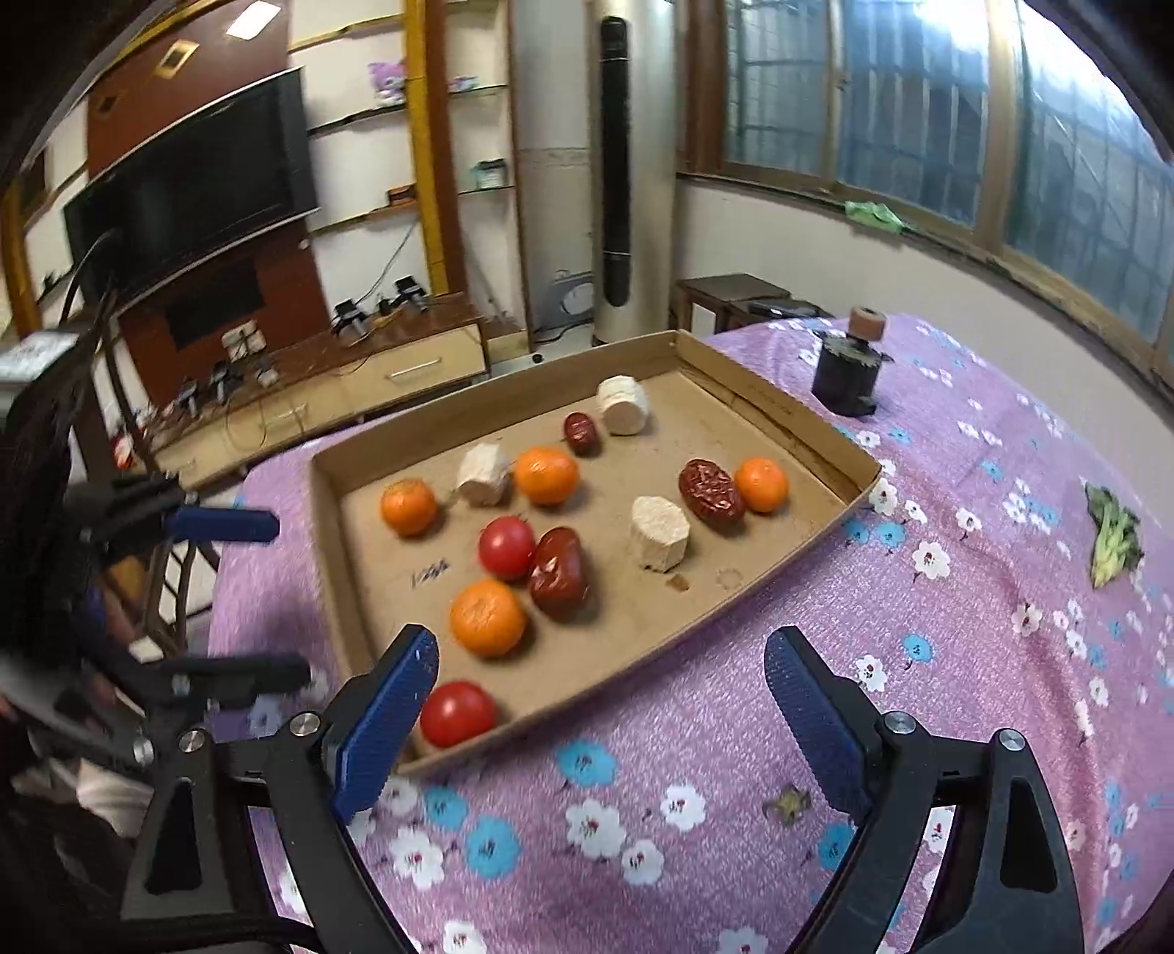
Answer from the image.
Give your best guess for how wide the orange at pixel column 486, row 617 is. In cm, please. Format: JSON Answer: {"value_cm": 3.3}
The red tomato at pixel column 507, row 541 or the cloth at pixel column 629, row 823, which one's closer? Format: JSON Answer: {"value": "cloth"}
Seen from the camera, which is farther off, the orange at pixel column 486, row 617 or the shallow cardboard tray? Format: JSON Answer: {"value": "shallow cardboard tray"}
